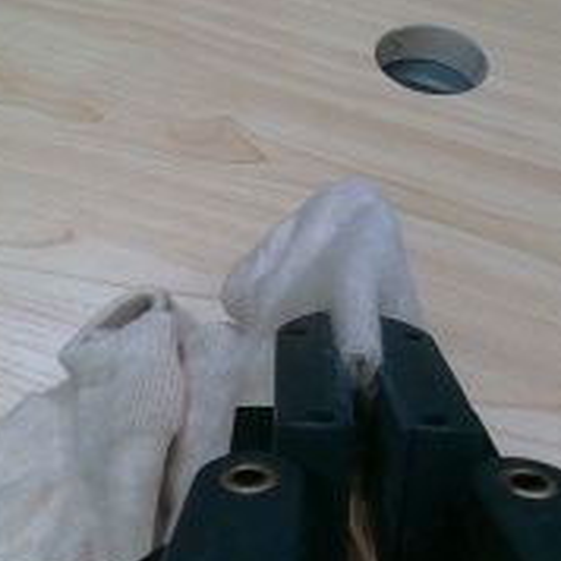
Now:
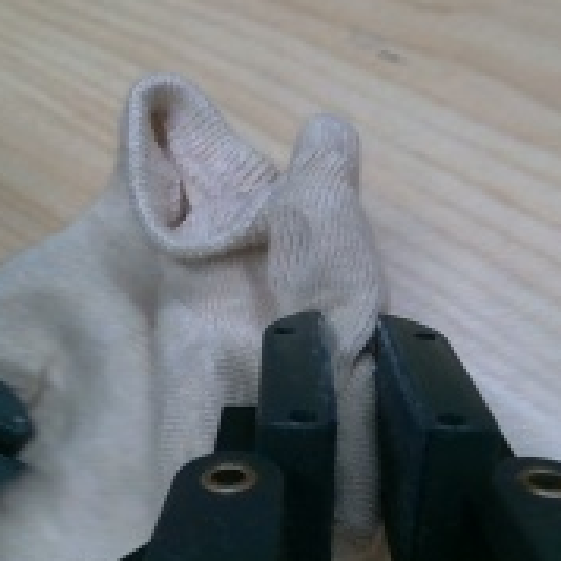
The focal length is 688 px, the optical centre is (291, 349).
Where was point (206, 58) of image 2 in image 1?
out of view
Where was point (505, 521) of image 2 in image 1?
on the gripper
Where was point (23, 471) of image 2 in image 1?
out of view
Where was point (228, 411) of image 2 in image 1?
on the gripper
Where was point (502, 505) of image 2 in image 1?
on the gripper
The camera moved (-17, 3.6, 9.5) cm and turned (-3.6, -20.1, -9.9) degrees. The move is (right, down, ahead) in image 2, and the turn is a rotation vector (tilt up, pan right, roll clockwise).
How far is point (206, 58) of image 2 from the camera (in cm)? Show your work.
In image 1: out of view, so can't triangulate
Depth by eye ≈ 17.6 cm
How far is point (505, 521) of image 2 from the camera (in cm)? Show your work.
In image 1: it moves with the camera, so can't triangulate
Depth by eye ≈ 6.5 cm
